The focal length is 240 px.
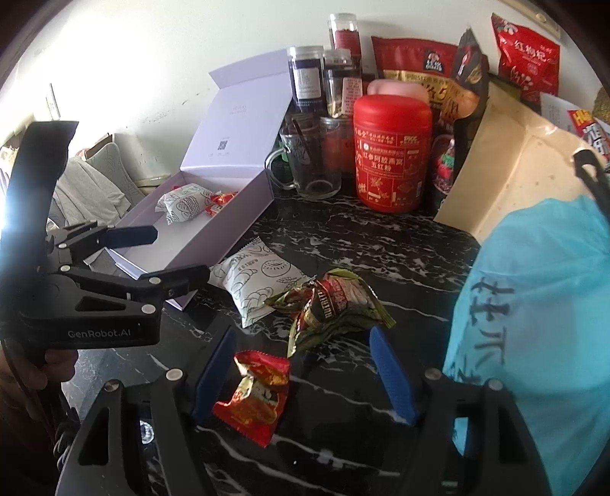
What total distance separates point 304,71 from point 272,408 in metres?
0.41

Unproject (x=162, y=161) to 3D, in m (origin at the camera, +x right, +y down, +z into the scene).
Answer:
(-0.584, -0.425, 0.781)

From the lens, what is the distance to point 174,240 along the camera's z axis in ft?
1.11

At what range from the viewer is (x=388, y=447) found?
13.1 cm

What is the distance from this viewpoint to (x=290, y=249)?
28.7 centimetres

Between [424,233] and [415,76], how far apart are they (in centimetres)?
31.8

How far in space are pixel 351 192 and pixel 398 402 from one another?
329 mm

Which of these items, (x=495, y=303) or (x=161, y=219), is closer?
(x=495, y=303)

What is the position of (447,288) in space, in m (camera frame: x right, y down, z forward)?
(0.153, 0.026, 0.216)

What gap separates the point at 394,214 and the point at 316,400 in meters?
0.25

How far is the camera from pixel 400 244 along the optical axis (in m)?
0.27

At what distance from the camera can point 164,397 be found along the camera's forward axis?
57mm

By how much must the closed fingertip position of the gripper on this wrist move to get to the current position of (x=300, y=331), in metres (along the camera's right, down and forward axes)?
(-0.003, 0.013, 0.039)

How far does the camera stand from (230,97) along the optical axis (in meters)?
0.38

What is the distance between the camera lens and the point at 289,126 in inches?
12.74

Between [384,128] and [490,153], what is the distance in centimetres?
12.7

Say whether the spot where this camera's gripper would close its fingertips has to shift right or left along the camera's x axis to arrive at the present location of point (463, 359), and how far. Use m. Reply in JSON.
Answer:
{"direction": "right", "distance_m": 0.082}

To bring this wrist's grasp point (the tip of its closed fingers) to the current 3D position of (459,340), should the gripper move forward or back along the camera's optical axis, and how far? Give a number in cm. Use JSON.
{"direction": "back", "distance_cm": 1.9}

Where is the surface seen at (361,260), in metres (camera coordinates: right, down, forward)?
(0.065, -0.004, 0.259)

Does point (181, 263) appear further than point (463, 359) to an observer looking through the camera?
Yes

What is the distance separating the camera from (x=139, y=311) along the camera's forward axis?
0.284 feet

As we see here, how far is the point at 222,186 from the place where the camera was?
15.47 inches

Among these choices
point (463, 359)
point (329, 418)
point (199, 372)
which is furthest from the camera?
point (329, 418)

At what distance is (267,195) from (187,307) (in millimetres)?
200

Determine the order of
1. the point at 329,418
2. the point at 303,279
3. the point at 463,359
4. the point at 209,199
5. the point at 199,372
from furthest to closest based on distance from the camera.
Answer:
the point at 209,199 → the point at 303,279 → the point at 329,418 → the point at 463,359 → the point at 199,372

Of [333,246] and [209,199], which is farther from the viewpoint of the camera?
[209,199]

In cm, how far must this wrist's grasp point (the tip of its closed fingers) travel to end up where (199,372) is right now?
6.8
